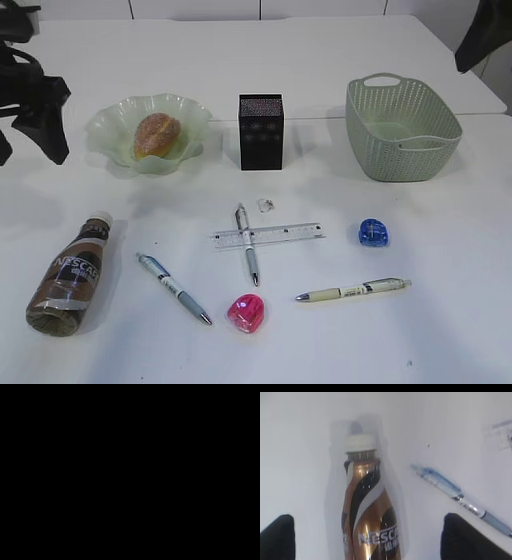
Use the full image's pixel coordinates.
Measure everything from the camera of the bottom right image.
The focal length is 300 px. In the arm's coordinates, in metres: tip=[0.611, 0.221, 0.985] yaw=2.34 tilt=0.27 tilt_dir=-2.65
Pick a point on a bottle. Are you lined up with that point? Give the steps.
Bottle: at (370, 538)
Going straight down, the gripper lands at: (353, 470)
Gap right in the picture ≈ 0.014 m
Gap up in the picture ≈ -0.063 m
Picture right, in the arm's axes = (cos(yaw), sin(yaw)) = (cos(2.34), sin(2.34)) = (-0.696, 0.718)
Picture up, in the arm's axes = (-sin(yaw), cos(yaw)) = (-0.718, -0.696)
Move = gap right * picture right + gap up * picture up = 0.014 * (-0.696, 0.718) + (-0.063) * (-0.718, -0.696) = (0.035, 0.054) m
Target = tip + move = (0.611, 0.221) + (0.035, 0.054) = (0.646, 0.275) m
Distance to move = sqrt(0.035^2 + 0.054^2) = 0.064 m
Lined up (within 0.02 m)? 0.064 >= 0.02, so no
